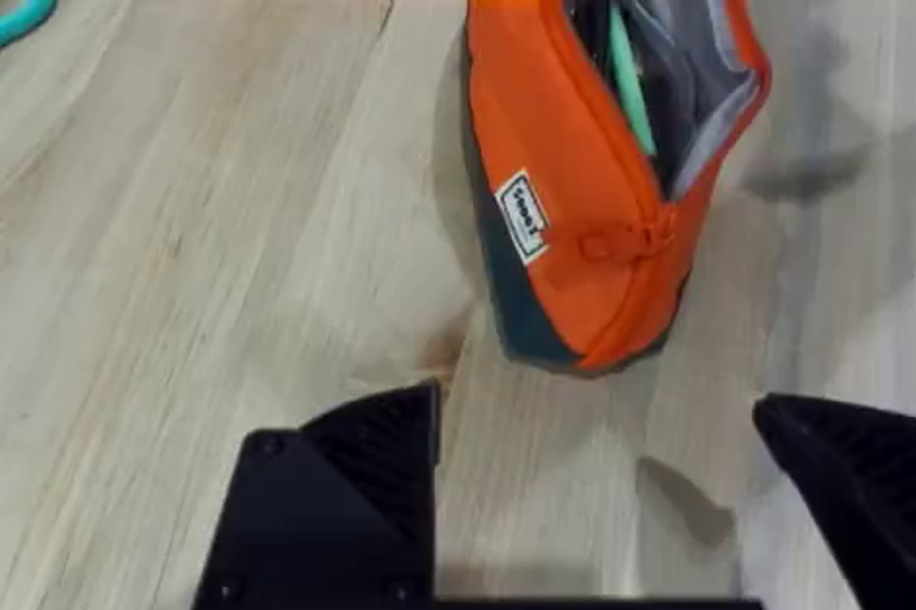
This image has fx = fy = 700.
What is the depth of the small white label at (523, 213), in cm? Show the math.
Actual span ≈ 3.6 cm
Edge pixels: (510, 178), (538, 254)
Span in pixels = √((538 − 510)² + (254 − 178)²) = 81 px
Depth = focal length × actual span / span in pixels = 700 × 3.6 / 81 = 31.1 cm
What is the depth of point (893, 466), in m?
0.17
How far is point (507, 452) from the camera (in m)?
0.32
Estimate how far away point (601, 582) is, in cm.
29.8
